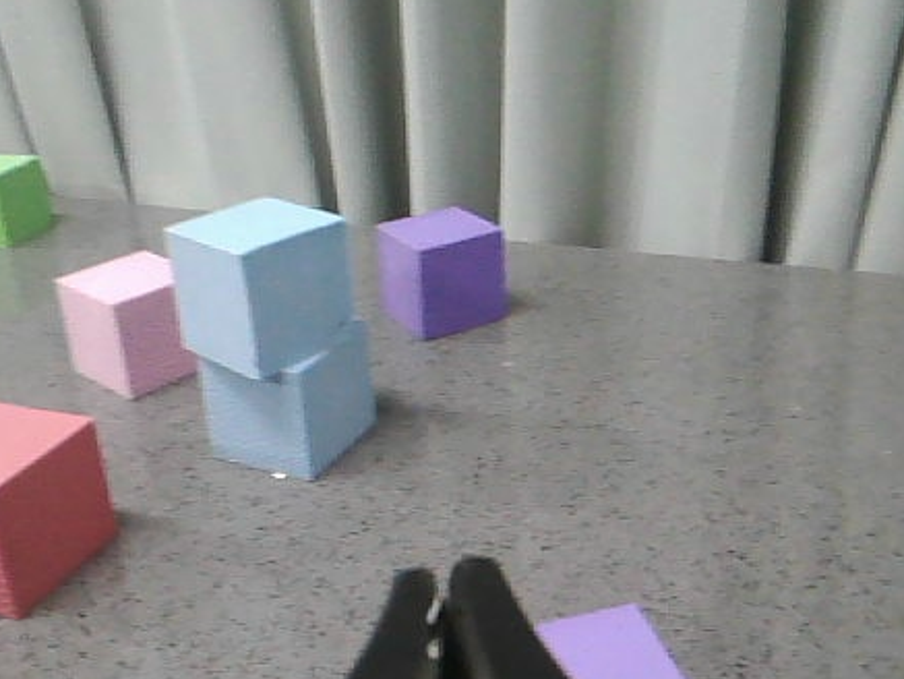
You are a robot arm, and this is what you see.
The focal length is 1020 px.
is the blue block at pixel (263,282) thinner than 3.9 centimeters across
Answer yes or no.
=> No.
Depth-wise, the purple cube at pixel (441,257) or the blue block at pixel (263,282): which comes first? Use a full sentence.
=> Looking at the purple cube at pixel (441,257) and the blue block at pixel (263,282), the camera sits closer to the blue block.
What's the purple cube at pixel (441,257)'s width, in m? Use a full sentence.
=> In reality, the purple cube at pixel (441,257) is 0.08 meters wide.
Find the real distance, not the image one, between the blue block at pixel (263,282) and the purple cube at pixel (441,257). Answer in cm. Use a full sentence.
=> The actual distance between the blue block at pixel (263,282) and the purple cube at pixel (441,257) is close to 18 centimeters.
